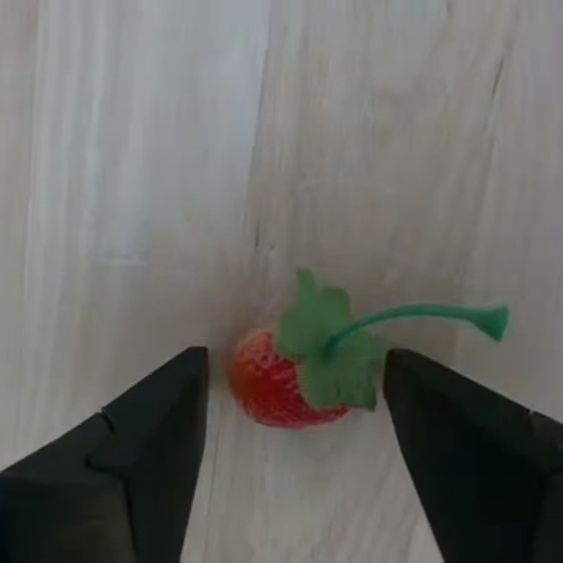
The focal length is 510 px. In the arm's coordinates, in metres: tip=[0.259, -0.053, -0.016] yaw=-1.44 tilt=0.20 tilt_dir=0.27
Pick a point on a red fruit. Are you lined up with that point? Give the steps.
Red fruit: pixel (264, 372)
Where the gripper would land: (303, 373)
Error right in the image ~ -0.008 m
Error up in the image ~ 0.006 m
Image right, in the arm's axes = (cos(yaw), sin(yaw)) = (cos(-1.44), sin(-1.44)) = (0.130, -0.991)
Image up, in the arm's axes = (-sin(yaw), cos(yaw)) = (0.991, 0.130)
Move = error right * image right + error up * image up = -0.008 * (0.130, -0.991) + 0.006 * (0.991, 0.130) = (0.005, 0.009) m
Target = tip + move = (0.259, -0.053) + (0.005, 0.009) = (0.264, -0.044) m
Length of the move = sqrt(0.005**2 + 0.009**2) = 0.010 m
Lined up (within 0.02 m)? 0.010 < 0.02, so yes
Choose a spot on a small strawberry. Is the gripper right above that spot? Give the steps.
Small strawberry: pixel (309, 359)
Where the gripper would land: (303, 373)
Error right in the image ~ 0.000 m
Error up in the image ~ 0.008 m
Image right, in the arm's axes = (cos(yaw), sin(yaw)) = (cos(-1.44), sin(-1.44)) = (0.130, -0.991)
Image up, in the arm's axes = (-sin(yaw), cos(yaw)) = (0.991, 0.130)
Move = error right * image right + error up * image up = 0.000 * (0.130, -0.991) + 0.008 * (0.991, 0.130) = (0.008, 0.001) m
Target = tip + move = (0.259, -0.053) + (0.008, 0.001) = (0.267, -0.052) m
Length of the move = sqrt(0.008**2 + 0.001**2) = 0.008 m
Lined up (within 0.02 m)? 0.008 < 0.02, so yes
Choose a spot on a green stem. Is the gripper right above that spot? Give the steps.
Green stem: pixel (491, 317)
Where the gripper would land: (303, 373)
Error right in the image ~ 0.038 m
Error up in the image ~ 0.013 m
Image right, in the arm's axes = (cos(yaw), sin(yaw)) = (cos(-1.44), sin(-1.44)) = (0.130, -0.991)
Image up, in the arm's axes = (-sin(yaw), cos(yaw)) = (0.991, 0.130)
Move = error right * image right + error up * image up = 0.038 * (0.130, -0.991) + 0.013 * (0.991, 0.130) = (0.018, -0.036) m
Target = tip + move = (0.259, -0.053) + (0.018, -0.036) = (0.277, -0.089) m
Length of the move = sqrt(0.018**2 + (-0.036)**2) = 0.040 m
Lined up (within 0.02 m)? 0.040 >= 0.02, so no
